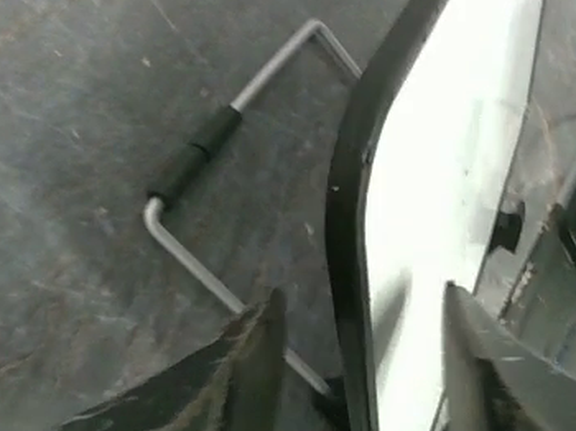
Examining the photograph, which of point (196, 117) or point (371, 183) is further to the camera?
point (196, 117)

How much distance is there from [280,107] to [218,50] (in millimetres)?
37

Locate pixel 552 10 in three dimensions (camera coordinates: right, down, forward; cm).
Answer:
(24.1, -18.8, 56.5)

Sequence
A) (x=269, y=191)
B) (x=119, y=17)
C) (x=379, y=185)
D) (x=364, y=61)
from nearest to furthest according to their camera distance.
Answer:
1. (x=379, y=185)
2. (x=119, y=17)
3. (x=269, y=191)
4. (x=364, y=61)

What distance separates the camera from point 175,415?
0.082m

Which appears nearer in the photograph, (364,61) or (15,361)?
(15,361)

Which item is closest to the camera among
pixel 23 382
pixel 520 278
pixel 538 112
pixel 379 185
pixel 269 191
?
pixel 379 185

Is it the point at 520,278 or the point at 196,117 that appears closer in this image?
the point at 196,117

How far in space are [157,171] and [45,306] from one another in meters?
0.064

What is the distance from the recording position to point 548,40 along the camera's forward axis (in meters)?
0.539

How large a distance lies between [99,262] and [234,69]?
107mm

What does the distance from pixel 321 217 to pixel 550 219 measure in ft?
0.770

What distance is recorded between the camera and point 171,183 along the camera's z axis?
0.811ft

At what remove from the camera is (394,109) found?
0.100 meters

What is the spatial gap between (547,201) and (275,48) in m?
0.257

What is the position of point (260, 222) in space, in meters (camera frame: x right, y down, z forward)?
(-0.010, 0.003, 0.271)

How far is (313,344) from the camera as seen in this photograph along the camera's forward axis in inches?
10.71

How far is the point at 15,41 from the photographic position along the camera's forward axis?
0.225 metres

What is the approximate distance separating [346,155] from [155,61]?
181 mm

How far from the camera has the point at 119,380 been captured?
0.216m

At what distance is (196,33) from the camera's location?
27.6 cm

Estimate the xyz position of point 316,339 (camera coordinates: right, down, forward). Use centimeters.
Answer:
(1.3, 5.3, 27.4)

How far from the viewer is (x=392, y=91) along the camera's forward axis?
0.325 feet
